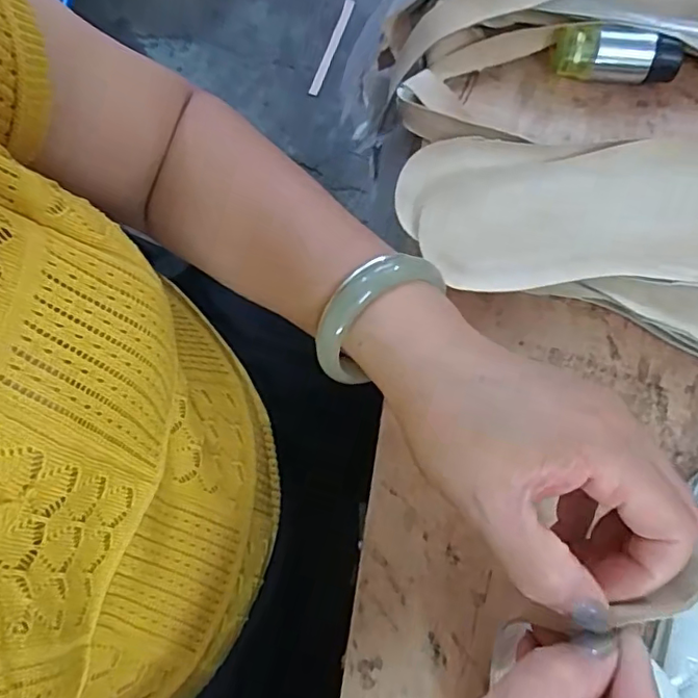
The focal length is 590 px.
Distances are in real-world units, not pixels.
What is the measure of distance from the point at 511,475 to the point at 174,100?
0.845 feet

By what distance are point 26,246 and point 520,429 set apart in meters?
0.18

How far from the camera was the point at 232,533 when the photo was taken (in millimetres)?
336

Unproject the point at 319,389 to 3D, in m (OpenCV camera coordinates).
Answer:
(-0.023, 0.032, 0.476)

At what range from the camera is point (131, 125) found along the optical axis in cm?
31.2

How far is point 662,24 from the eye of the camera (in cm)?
38.5

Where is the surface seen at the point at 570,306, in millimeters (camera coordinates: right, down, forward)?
(138, -26, 366)

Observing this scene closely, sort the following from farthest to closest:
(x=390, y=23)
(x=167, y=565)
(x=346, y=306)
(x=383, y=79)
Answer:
(x=383, y=79) → (x=390, y=23) → (x=167, y=565) → (x=346, y=306)

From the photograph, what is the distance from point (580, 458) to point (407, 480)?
150mm

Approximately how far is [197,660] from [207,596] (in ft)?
0.12

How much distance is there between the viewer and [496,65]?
0.41m

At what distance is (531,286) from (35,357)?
0.25m

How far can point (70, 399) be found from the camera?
216mm

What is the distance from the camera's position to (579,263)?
1.122 feet

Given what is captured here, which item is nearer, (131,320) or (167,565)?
(131,320)

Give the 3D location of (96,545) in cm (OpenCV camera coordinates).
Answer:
(-10.4, 8.1, 24.8)

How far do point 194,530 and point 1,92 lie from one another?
0.720ft

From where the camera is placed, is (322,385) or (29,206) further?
(322,385)

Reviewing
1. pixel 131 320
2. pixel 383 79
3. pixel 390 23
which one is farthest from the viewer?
pixel 383 79

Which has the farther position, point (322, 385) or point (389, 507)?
point (322, 385)

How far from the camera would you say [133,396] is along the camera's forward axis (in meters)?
0.24

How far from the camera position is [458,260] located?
346 mm

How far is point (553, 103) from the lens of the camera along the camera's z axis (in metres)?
0.41
